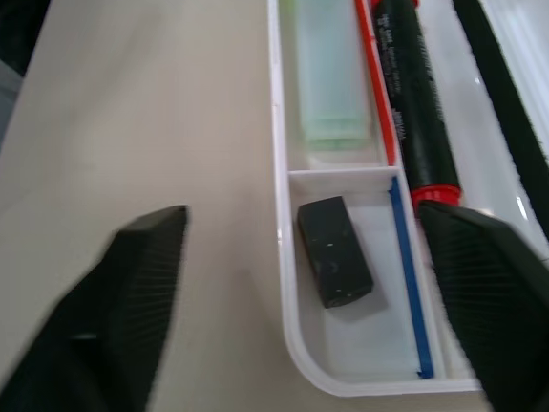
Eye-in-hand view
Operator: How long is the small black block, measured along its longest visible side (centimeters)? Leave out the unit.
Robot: 3
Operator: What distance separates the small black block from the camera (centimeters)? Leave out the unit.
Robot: 12
